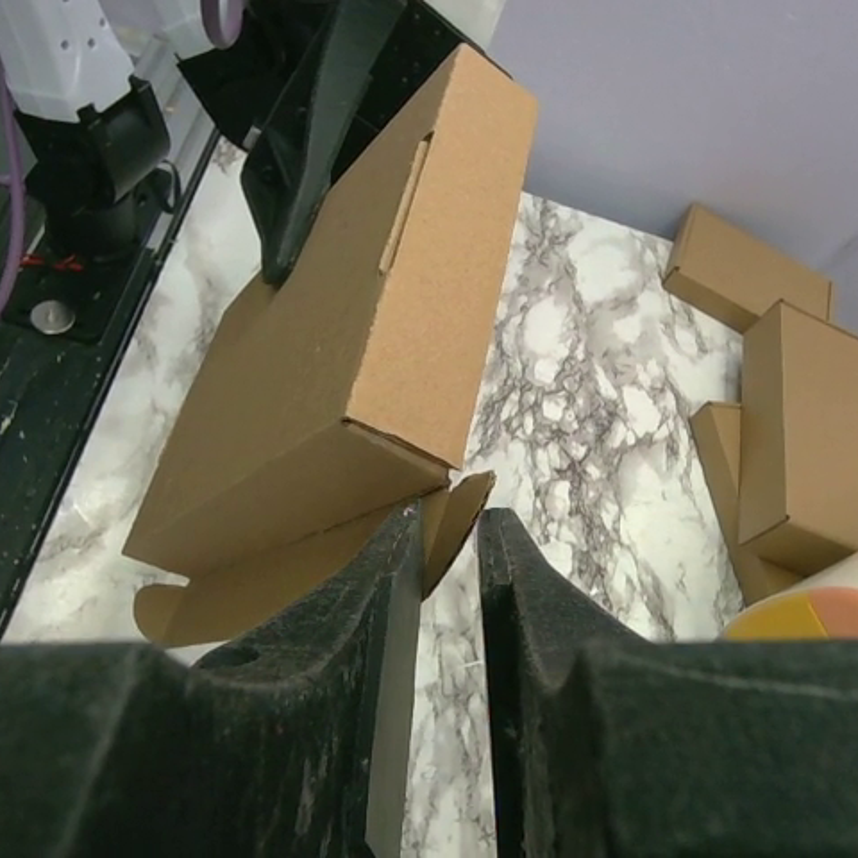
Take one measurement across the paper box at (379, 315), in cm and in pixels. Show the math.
True span ~ 16.6 cm
Endpoints: (265, 550), (499, 70)
Apparent span = sqrt((499 - 265)**2 + (550 - 70)**2) = 534 px
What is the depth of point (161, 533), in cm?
25.2
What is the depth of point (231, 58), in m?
0.370
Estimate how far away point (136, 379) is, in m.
0.534
